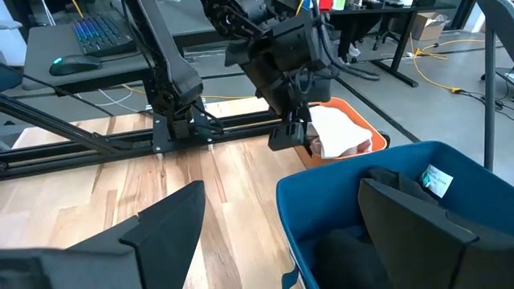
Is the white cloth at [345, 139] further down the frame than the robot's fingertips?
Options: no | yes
no
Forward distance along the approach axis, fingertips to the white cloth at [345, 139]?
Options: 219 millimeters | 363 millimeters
363 millimeters
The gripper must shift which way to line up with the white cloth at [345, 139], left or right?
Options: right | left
right
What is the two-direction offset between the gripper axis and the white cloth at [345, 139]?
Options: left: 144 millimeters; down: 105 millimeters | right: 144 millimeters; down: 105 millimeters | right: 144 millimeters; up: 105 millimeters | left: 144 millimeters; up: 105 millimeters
right: 144 millimeters; down: 105 millimeters
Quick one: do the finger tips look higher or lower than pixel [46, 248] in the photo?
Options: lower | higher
higher
